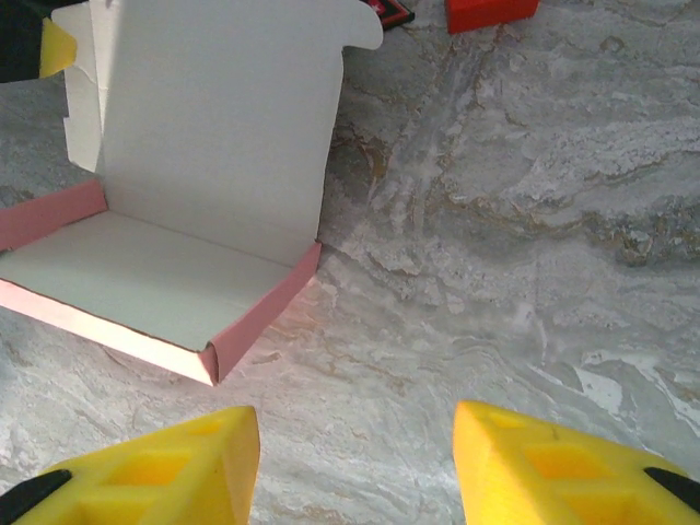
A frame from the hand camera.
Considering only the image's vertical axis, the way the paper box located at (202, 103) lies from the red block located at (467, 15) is down.
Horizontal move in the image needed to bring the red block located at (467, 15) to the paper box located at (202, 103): left.
